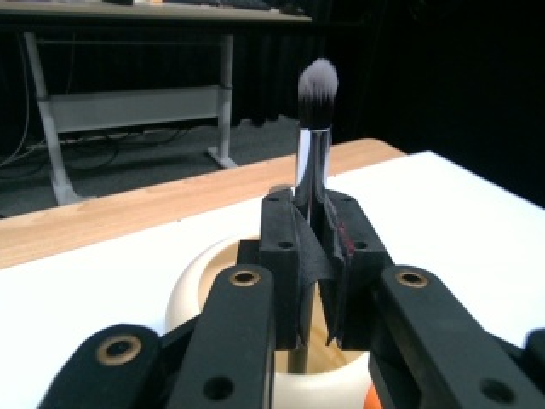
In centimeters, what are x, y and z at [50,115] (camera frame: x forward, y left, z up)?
(137.3, 83.5, 33.6)

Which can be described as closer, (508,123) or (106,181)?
(508,123)

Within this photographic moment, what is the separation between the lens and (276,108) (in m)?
2.39

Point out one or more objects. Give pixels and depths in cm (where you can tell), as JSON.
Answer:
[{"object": "cream ribbed holder", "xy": [206, 273]}, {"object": "makeup brush", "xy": [315, 128], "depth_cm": 9.3}]

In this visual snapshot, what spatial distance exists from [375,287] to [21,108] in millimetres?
1862

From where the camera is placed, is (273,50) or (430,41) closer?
(430,41)

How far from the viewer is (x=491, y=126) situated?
1132 millimetres

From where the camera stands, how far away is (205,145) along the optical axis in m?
2.09

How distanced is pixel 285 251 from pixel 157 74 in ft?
5.52

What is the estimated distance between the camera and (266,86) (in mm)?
2251

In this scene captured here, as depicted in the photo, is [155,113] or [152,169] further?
[152,169]

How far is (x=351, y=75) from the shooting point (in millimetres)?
1464

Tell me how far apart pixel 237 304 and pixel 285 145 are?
219.1 centimetres

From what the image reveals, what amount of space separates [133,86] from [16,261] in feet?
4.62

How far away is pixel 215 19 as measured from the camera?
1.01 meters

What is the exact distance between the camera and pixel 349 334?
3.26 inches

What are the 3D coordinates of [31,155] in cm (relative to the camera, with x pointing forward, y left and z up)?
(182.0, 120.1, 24.2)

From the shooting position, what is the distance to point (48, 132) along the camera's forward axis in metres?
1.39
